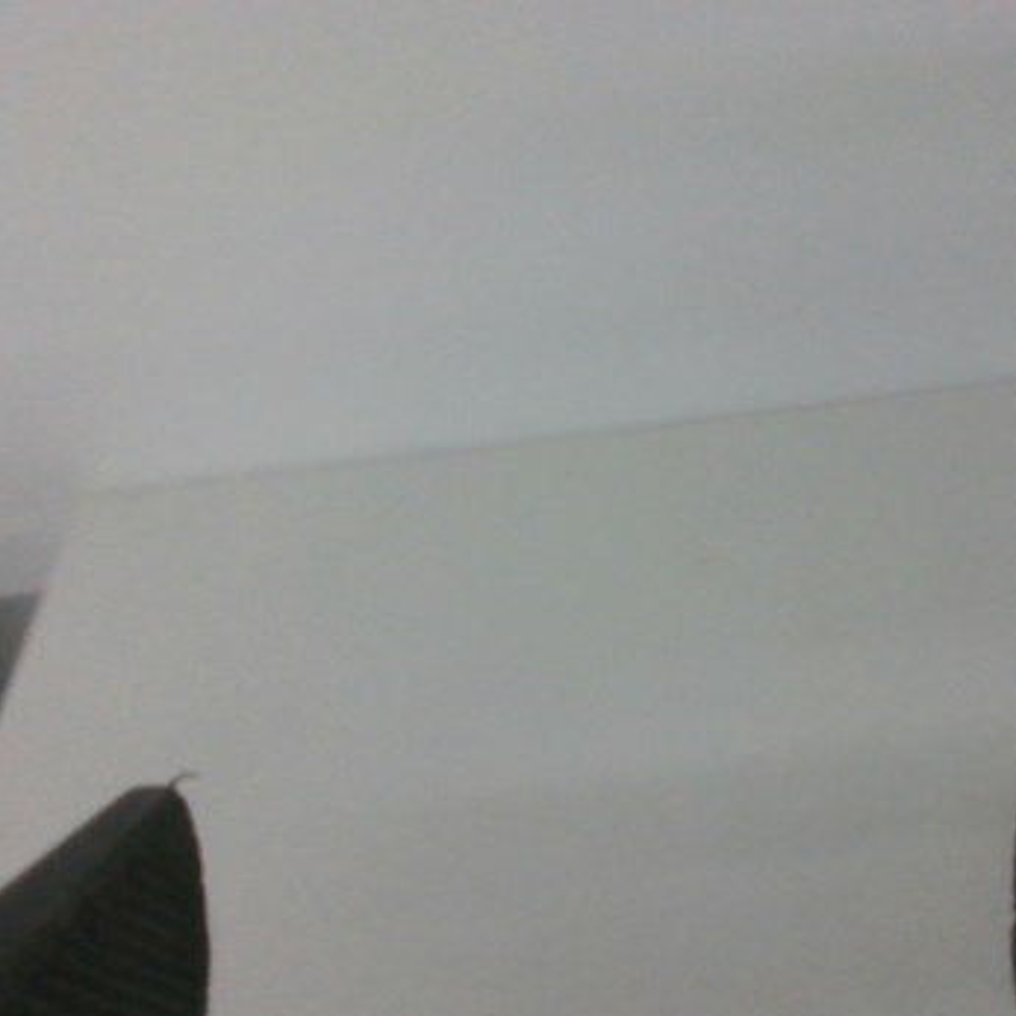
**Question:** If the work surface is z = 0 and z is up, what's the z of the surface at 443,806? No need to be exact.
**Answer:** 0.00 m.

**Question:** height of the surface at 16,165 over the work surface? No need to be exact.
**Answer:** 0.16 m.

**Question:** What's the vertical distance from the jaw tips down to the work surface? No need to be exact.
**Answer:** 0.24 m.

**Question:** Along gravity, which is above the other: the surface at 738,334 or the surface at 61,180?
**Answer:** The surface at 61,180.

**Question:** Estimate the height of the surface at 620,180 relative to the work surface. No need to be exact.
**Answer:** 0.12 m.

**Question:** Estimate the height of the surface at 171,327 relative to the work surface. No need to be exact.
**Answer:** 0.08 m.

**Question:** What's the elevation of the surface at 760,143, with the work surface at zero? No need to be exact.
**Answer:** 0.13 m.

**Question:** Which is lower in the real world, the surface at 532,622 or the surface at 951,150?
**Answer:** The surface at 532,622.

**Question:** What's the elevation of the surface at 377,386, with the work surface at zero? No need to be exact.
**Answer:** 0.03 m.

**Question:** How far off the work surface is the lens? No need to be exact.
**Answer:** 0.33 m.

